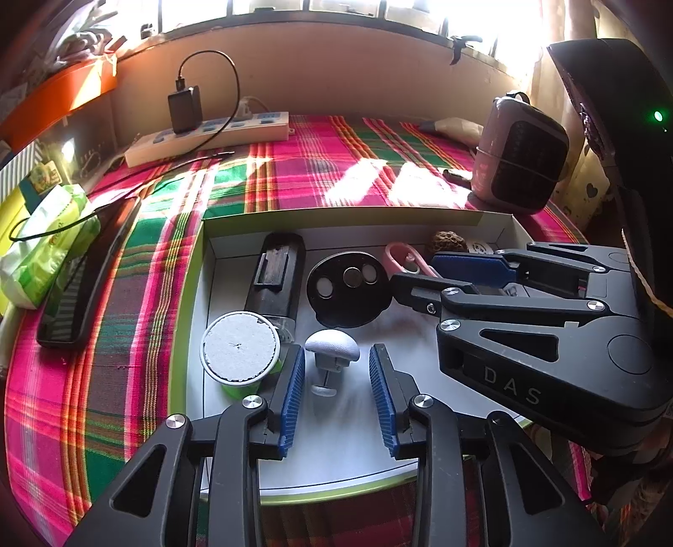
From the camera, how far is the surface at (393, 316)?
Close to 151 mm.

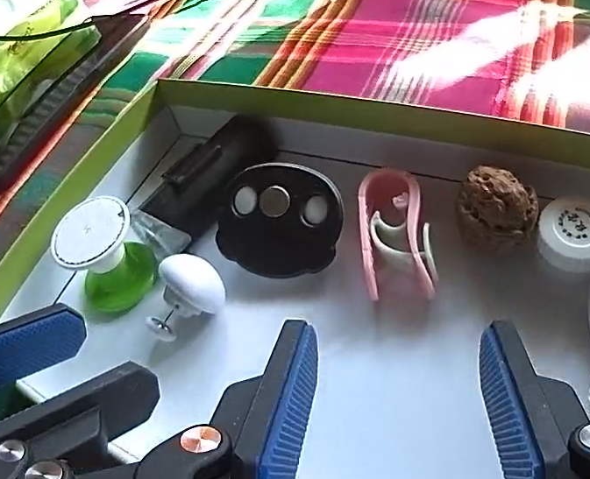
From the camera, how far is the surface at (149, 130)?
Close to 244 mm.

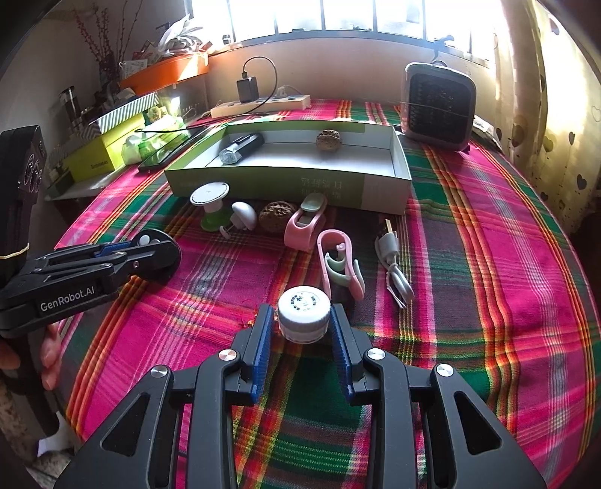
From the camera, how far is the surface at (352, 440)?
Close to 81 mm.

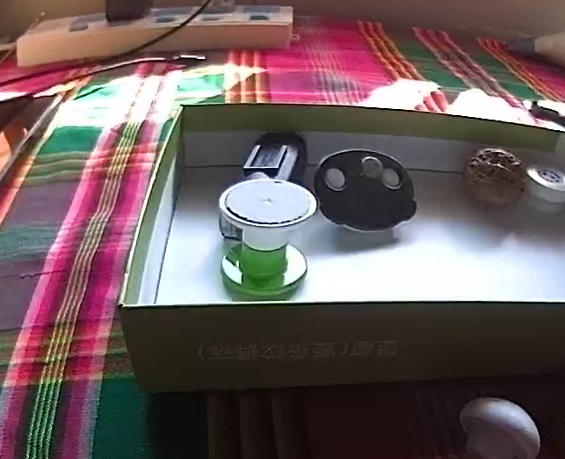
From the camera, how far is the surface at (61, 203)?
Close to 257 mm.

